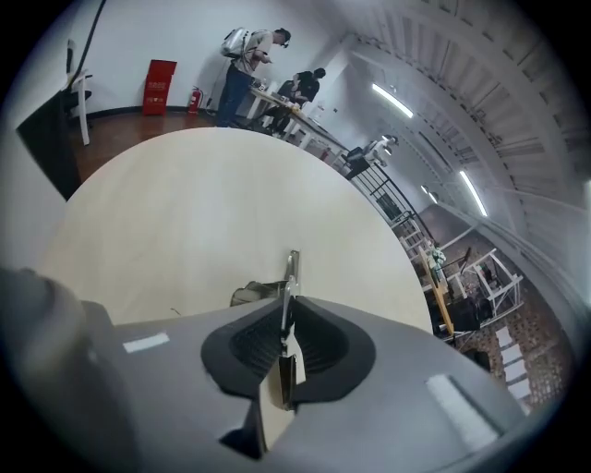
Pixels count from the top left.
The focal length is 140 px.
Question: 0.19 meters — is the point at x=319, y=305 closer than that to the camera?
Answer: Yes

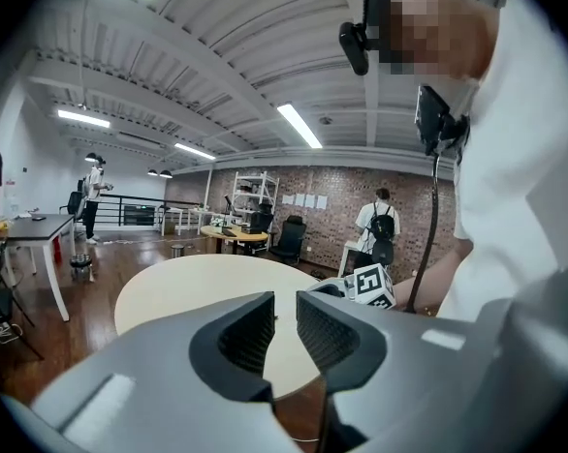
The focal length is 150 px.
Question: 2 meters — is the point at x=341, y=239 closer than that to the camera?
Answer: No

